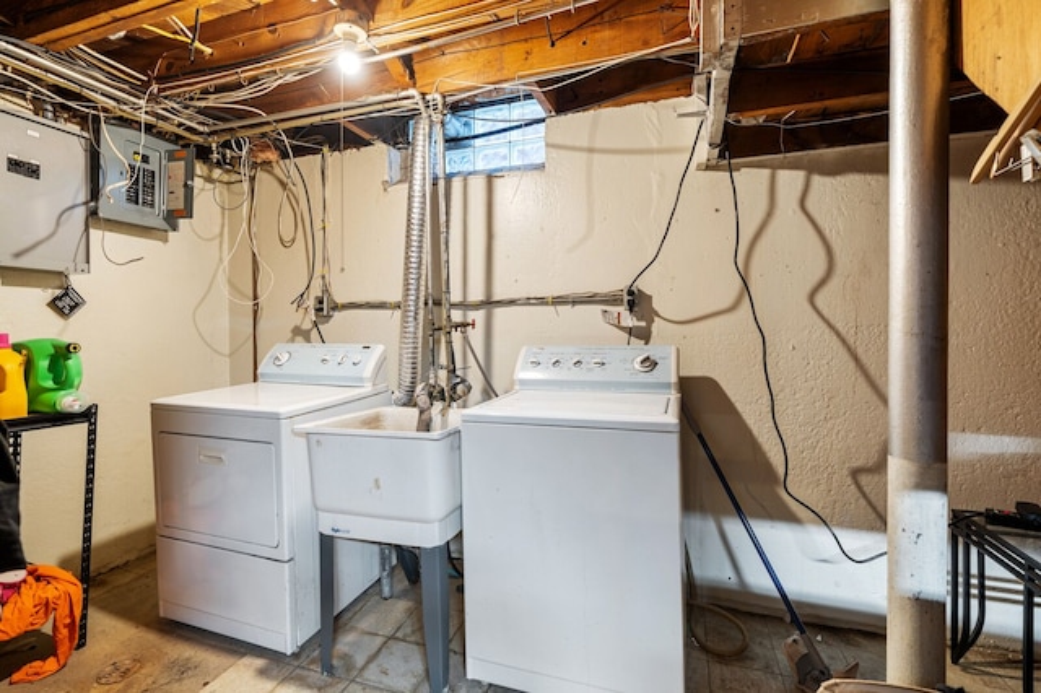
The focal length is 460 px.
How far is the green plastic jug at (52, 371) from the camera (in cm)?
180.2
